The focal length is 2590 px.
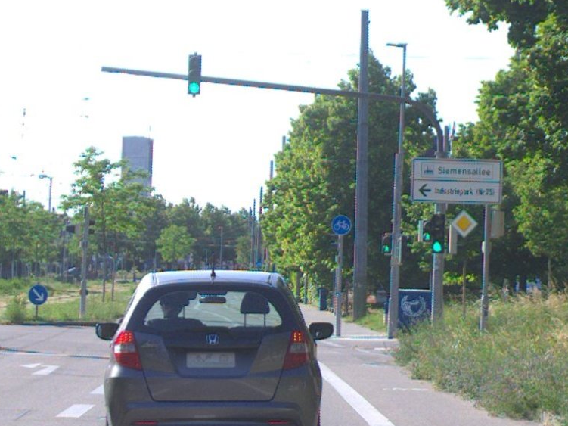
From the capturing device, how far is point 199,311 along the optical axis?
2083 cm

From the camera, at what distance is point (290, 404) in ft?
62.1

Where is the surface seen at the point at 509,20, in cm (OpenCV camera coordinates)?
(403, -341, 4646)

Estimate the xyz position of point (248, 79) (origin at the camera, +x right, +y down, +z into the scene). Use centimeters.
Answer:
(-73, -272, 5317)

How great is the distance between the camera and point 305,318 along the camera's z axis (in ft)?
62.7

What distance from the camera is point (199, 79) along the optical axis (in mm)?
53222

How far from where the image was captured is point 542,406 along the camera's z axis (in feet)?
90.4

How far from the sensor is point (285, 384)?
18956 millimetres

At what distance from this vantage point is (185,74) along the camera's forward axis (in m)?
53.1

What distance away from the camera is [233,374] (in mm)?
18972

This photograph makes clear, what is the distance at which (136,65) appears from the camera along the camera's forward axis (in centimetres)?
5303
